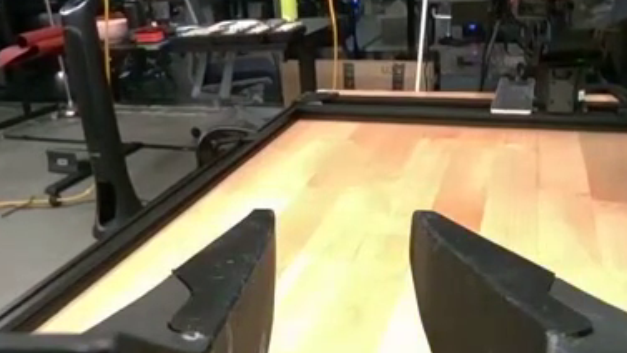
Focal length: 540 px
* **viewer distance to the spot at pixel (190, 35):** 222 cm
* **direct distance the spot at pixel (617, 260)–the spot at pixel (135, 253):** 40 cm
* **distance camera to the spot at pixel (185, 149):** 327 cm
